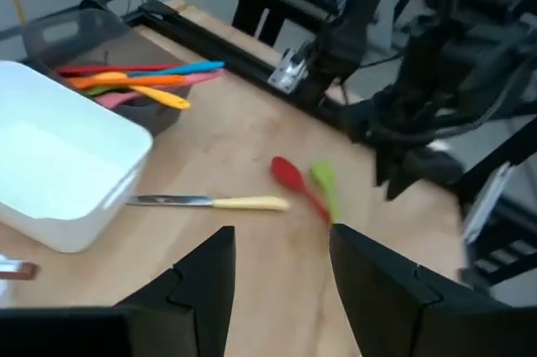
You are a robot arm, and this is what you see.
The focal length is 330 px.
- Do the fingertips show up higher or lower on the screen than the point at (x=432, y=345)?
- Higher.
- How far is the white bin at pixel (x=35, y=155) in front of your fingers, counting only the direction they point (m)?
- 0.270 m.
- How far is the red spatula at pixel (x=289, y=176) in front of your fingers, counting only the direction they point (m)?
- 0.370 m.
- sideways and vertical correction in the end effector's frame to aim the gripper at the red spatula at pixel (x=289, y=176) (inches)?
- 1.9 in right and 4.4 in down.
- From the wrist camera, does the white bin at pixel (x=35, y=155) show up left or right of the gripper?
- Left.
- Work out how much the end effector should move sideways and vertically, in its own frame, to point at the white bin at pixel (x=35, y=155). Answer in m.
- 0.263 m left and 0.049 m down.
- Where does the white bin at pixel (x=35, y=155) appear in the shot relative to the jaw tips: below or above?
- Above.
